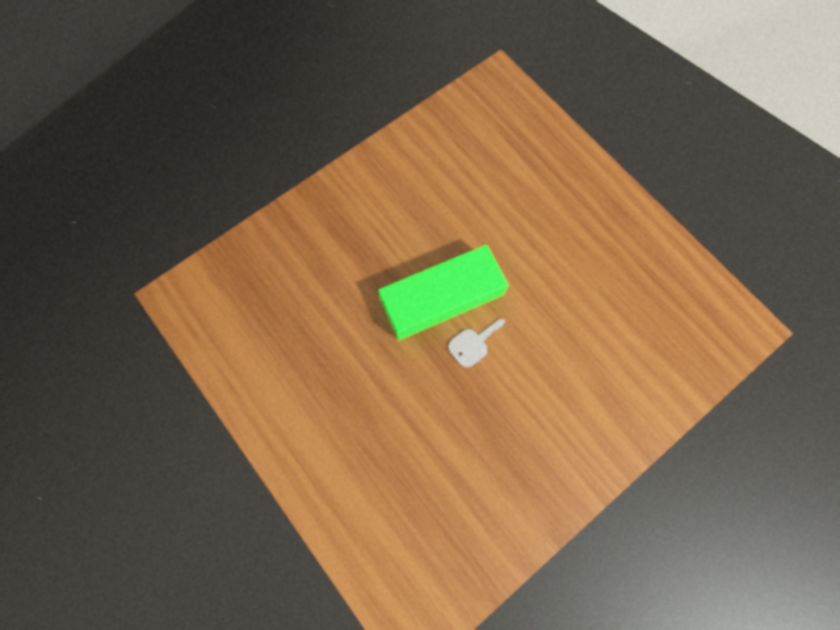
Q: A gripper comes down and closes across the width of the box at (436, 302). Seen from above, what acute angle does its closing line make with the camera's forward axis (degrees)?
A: 24
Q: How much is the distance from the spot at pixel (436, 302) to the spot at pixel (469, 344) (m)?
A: 0.047
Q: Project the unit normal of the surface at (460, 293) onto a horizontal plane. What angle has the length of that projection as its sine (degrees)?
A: 0
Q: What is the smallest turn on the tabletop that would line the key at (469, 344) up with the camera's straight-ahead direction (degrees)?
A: 50
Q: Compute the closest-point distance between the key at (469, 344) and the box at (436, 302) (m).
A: 0.016
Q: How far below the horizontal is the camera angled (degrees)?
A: 73
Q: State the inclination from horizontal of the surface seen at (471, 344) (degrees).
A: 0
